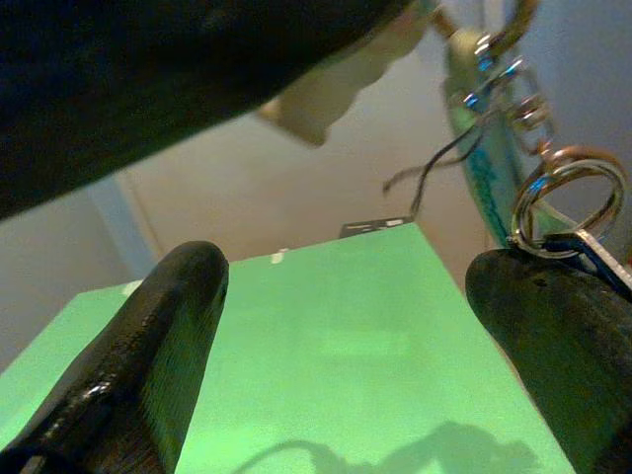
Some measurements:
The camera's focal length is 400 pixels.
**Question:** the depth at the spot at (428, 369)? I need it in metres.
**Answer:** 0.401 m.

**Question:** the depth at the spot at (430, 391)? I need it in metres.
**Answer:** 0.378 m.

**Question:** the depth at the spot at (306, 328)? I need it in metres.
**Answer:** 0.499 m.

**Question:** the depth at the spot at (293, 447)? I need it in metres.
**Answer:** 0.352 m.

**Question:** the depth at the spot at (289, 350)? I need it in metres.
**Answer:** 0.468 m.

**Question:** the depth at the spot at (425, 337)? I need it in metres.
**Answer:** 0.444 m.

